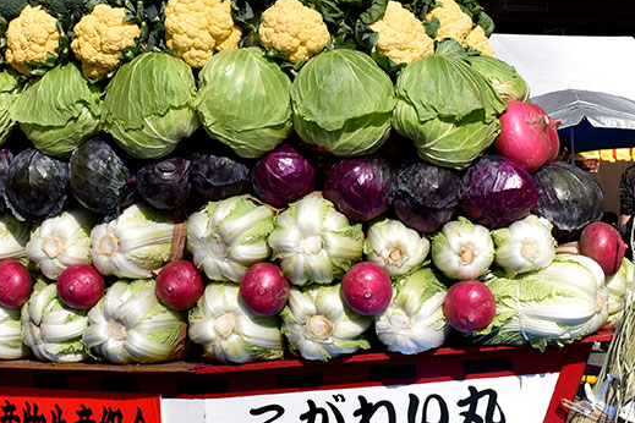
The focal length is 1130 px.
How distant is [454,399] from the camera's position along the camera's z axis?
376 cm

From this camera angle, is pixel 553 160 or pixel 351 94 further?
pixel 553 160

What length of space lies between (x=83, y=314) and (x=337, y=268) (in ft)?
2.83

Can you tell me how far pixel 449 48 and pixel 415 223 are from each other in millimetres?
659

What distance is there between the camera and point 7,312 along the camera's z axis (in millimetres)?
3830

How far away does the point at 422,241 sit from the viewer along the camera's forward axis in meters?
3.53

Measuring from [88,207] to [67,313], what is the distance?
1.18 feet

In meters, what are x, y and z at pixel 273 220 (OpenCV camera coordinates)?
(-0.14, 0.03, 3.49)

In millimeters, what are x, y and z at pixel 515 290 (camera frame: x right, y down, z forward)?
(602, 237, 3616)

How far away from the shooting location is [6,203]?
3.74 meters

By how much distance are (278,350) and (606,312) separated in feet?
3.50

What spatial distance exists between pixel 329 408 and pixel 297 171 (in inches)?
30.2

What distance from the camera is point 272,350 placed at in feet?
11.4

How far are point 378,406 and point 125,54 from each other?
138 centimetres

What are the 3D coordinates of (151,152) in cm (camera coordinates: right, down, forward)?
(-51, -18, 347)

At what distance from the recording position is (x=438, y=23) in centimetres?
387

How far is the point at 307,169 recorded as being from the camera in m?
3.45

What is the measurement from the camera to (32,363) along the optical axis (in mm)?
3770

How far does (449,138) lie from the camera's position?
341 cm
